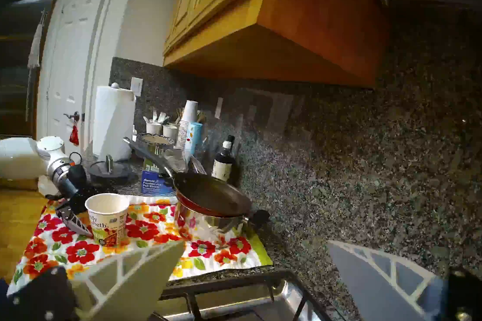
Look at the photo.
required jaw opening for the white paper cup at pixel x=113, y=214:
74 millimeters.
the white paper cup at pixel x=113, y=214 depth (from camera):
406 millimeters.
